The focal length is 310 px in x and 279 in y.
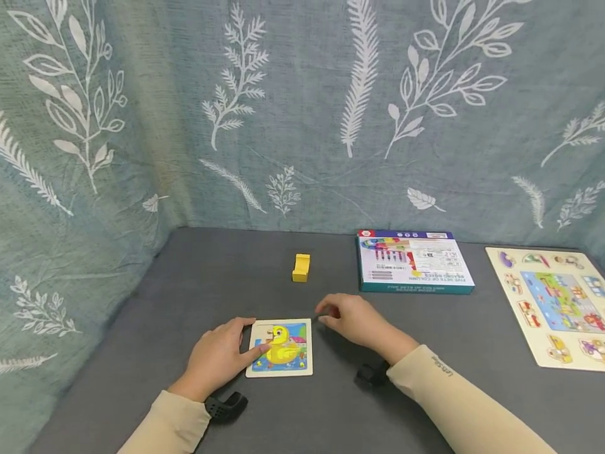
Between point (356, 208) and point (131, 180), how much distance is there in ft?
1.45

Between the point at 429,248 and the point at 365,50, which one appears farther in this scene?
the point at 429,248

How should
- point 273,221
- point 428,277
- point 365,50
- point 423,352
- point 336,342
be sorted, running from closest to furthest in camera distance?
point 423,352
point 365,50
point 336,342
point 428,277
point 273,221

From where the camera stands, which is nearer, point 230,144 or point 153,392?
point 153,392

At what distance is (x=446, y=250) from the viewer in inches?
26.34

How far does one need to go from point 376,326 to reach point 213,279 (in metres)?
0.36

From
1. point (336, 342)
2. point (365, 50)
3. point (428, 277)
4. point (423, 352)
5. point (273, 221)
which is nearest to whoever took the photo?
point (423, 352)

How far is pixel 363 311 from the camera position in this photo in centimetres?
48.0

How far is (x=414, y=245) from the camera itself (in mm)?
682

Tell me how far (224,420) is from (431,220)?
571 millimetres

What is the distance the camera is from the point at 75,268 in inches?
19.51

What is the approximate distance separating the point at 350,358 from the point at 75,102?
577 millimetres

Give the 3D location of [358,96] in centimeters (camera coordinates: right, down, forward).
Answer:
(9.2, -23.9, 50.9)

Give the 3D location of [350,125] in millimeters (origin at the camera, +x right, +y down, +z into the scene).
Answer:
(84, -200, 547)

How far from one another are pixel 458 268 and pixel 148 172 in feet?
2.14

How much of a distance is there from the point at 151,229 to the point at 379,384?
1.799 ft

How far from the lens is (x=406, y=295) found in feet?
2.02

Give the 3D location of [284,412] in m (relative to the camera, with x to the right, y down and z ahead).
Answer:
(-0.027, 0.307, 0.468)

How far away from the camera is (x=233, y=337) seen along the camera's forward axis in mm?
510

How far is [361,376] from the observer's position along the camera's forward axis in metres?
0.48

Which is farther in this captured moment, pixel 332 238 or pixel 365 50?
pixel 332 238

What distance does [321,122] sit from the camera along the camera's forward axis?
0.55 metres

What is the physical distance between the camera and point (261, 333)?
1.851ft
